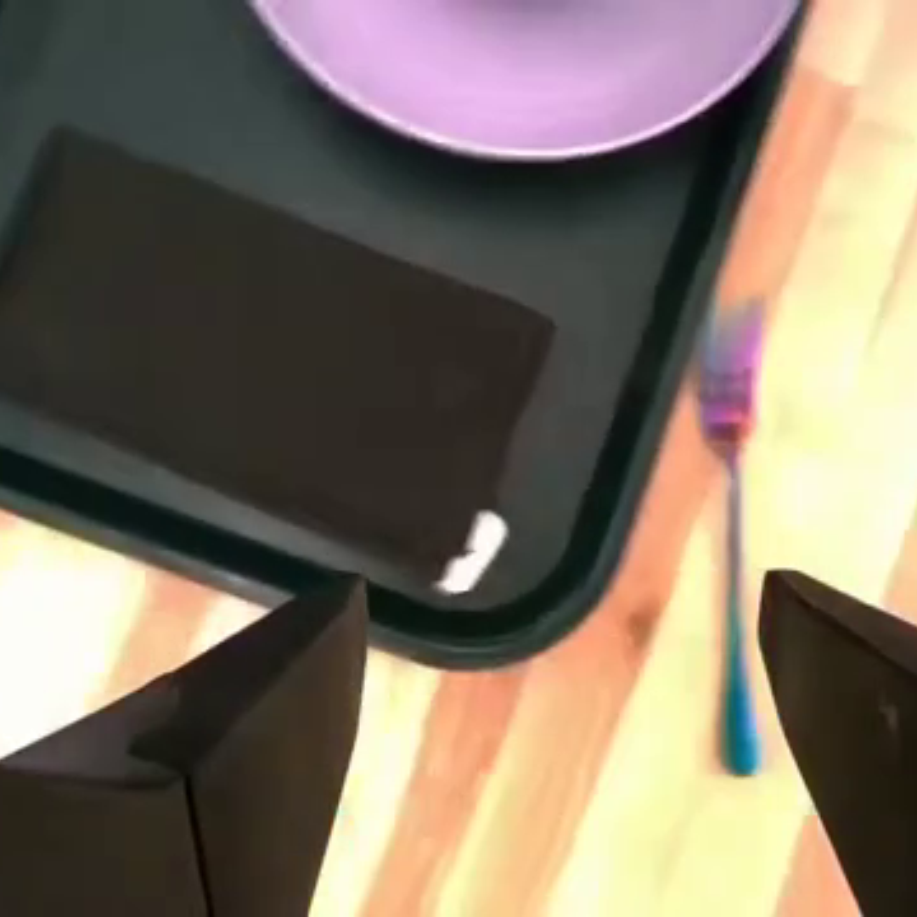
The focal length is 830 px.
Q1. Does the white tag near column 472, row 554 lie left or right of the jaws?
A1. Left, no doubt.

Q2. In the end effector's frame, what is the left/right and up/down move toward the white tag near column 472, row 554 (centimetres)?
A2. Move 2.2cm left and 9.4cm down.

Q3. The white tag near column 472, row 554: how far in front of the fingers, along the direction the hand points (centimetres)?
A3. 21.2cm from the fingertips.

